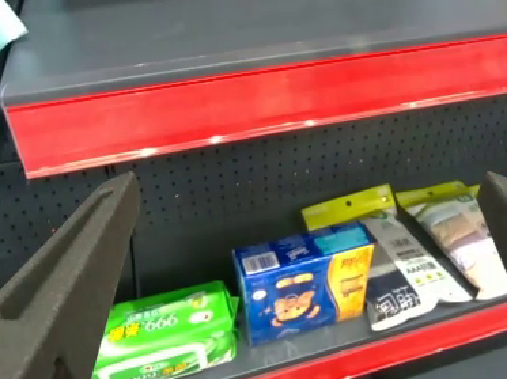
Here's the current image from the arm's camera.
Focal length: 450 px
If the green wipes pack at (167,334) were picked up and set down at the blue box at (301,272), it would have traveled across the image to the right.
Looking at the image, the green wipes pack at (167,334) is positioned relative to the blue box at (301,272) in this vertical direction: down.
